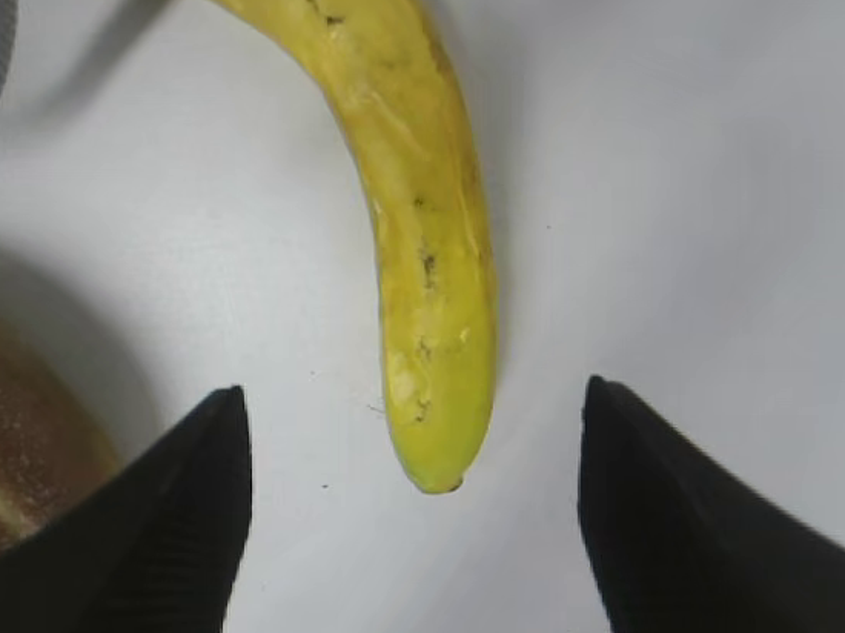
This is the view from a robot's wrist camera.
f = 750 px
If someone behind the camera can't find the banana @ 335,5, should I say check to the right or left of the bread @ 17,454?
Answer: Right.
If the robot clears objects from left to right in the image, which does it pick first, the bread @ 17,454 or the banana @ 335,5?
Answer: The bread.
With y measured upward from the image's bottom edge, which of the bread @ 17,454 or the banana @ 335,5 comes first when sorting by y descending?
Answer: The banana.
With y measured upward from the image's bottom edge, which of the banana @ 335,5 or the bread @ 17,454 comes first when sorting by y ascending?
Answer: The bread.
